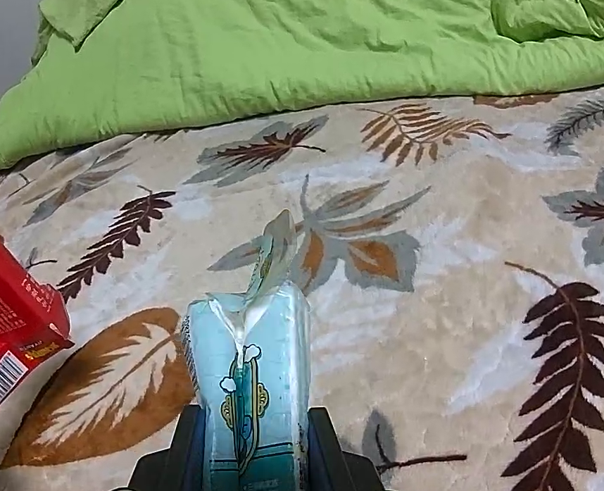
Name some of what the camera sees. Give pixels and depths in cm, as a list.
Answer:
- light blue tissue pack [252, 377]: 11.2 cm

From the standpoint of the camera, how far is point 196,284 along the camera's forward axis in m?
0.31

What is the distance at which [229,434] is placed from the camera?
103mm

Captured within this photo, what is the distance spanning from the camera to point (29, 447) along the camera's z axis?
210 millimetres

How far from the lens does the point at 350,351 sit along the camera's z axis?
9.12 inches

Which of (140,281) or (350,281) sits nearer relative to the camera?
(350,281)

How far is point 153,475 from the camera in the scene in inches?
3.13

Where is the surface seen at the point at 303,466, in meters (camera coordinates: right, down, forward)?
(0.002, 0.057, 0.102)

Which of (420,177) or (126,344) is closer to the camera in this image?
(126,344)

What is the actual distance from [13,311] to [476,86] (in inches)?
20.14

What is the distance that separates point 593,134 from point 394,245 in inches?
11.41

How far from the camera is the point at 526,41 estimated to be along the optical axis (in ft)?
1.57

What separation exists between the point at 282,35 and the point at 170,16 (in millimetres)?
170

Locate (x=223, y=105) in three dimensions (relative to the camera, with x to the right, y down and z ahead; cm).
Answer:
(-9.9, -18.8, 54.6)

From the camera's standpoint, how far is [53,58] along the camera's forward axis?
0.61 meters

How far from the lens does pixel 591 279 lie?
233mm

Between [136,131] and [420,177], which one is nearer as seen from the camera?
[420,177]

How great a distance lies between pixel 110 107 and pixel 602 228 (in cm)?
62.2
